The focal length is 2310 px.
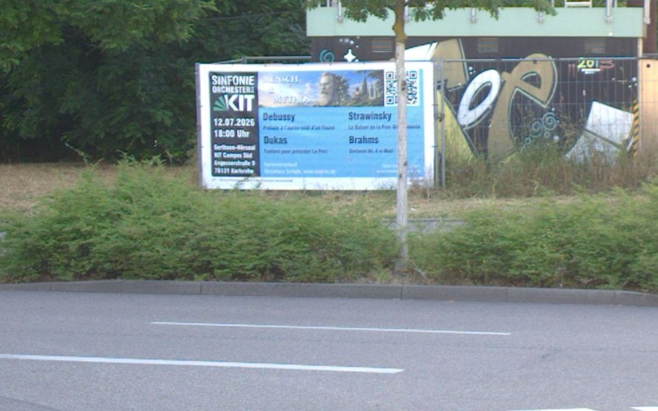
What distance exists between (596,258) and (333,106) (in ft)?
36.5

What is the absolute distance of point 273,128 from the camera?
32.3m

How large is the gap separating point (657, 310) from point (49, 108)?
2297 centimetres

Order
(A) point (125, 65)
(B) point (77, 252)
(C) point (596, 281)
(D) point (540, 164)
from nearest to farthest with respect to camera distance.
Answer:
(C) point (596, 281), (B) point (77, 252), (D) point (540, 164), (A) point (125, 65)

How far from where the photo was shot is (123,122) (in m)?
40.3

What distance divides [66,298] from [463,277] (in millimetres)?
3701

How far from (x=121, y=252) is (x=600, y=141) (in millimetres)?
10797

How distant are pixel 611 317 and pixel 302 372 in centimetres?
519

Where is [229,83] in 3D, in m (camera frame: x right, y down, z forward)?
(-1.39, -1.70, 32.40)

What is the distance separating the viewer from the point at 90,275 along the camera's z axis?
23.0 meters

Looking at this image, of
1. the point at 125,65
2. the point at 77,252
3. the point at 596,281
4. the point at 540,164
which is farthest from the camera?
the point at 125,65

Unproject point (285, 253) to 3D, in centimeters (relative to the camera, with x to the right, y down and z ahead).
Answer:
(-41, 45, 2213)

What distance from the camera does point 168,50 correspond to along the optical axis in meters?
40.7

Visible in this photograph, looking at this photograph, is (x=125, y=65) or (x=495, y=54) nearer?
(x=495, y=54)

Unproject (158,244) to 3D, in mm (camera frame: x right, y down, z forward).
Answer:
(-1651, 379, 22462)

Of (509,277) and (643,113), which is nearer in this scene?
(509,277)

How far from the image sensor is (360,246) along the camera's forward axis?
72.2 ft

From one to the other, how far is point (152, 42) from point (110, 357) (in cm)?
2440

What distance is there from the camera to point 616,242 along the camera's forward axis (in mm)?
21188

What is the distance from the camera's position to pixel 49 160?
42835 mm

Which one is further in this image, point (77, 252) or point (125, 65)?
point (125, 65)

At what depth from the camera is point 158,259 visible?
22443 millimetres

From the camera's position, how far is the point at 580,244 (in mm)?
21360
